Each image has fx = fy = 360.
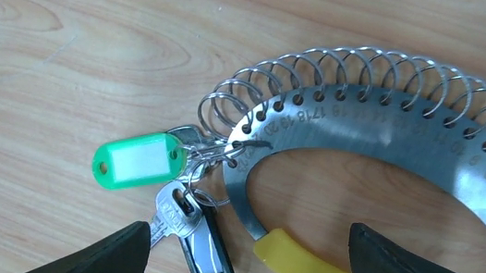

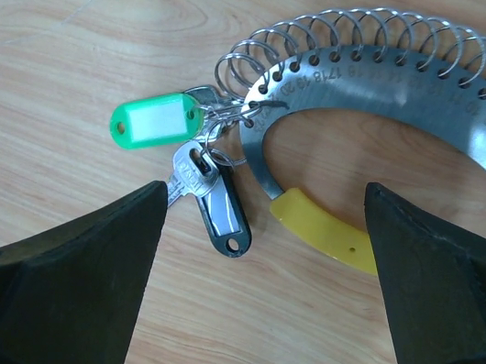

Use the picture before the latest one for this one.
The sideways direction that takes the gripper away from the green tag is right.
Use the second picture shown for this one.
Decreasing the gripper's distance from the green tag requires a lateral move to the left.
